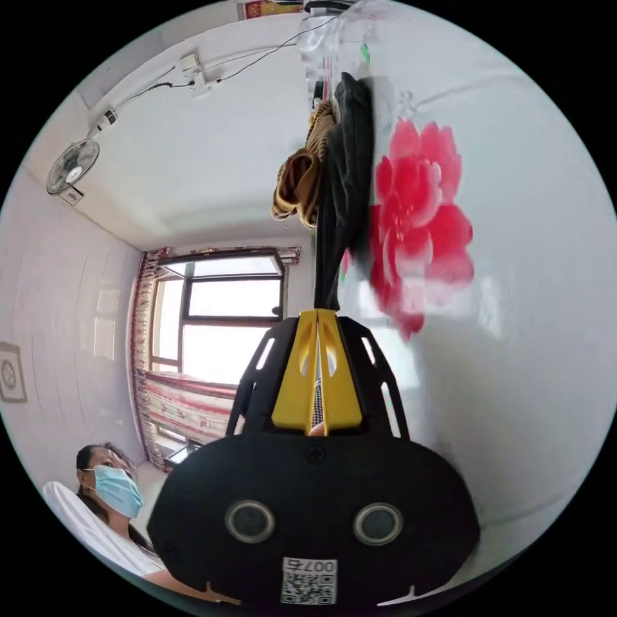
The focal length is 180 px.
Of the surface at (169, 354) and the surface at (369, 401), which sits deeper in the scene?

surface at (169, 354)

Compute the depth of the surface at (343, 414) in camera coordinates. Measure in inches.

2.4

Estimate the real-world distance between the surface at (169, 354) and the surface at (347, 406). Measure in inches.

96.7

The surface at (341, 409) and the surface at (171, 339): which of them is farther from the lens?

surface at (171, 339)

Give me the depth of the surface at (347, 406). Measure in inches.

2.5

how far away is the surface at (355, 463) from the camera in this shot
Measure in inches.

1.6

